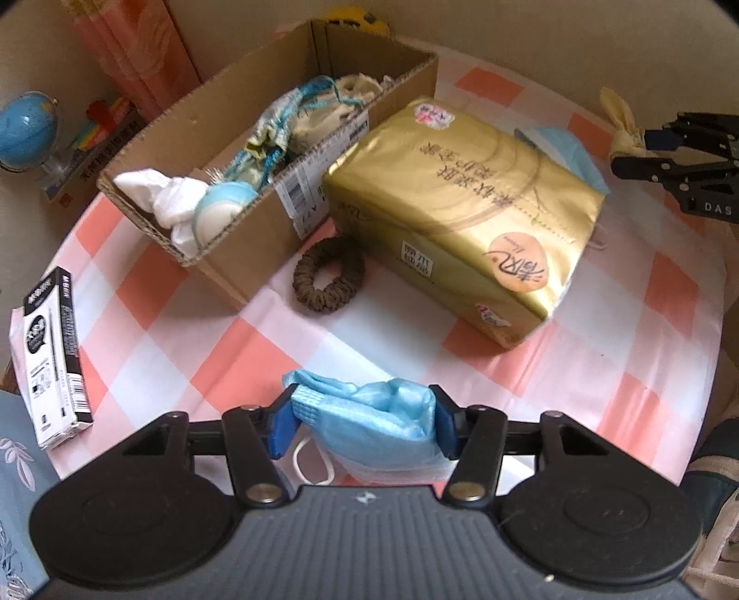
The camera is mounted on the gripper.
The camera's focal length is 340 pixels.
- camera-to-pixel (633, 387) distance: 170 millimeters.
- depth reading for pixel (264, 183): 207 millimeters.
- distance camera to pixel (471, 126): 172 millimeters.
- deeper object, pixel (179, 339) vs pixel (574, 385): Pixel (179, 339).
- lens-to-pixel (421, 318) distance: 199 millimeters.
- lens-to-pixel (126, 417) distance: 193 millimeters.
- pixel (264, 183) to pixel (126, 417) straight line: 190 millimeters.
